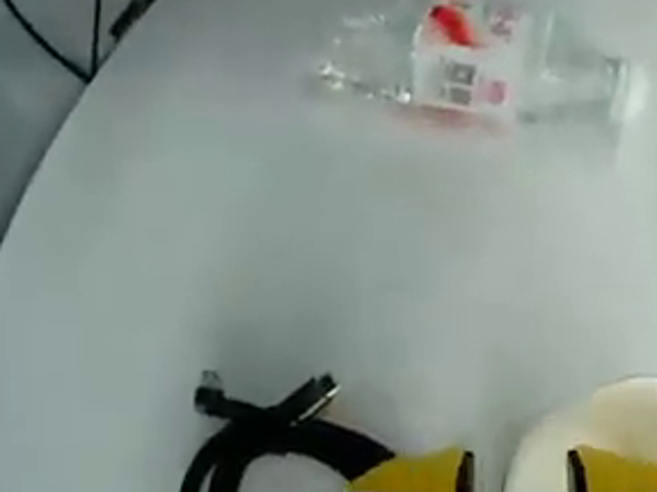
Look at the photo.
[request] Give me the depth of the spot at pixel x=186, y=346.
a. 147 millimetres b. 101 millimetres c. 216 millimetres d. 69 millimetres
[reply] c.
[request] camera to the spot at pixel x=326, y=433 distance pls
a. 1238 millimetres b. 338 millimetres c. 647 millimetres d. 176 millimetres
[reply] d.
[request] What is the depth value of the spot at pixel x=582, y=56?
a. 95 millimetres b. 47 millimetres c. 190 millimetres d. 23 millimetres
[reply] c.
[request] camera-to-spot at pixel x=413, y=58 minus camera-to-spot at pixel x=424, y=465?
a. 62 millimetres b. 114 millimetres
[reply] b.
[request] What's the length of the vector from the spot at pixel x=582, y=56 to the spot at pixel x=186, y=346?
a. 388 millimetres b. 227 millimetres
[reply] b.
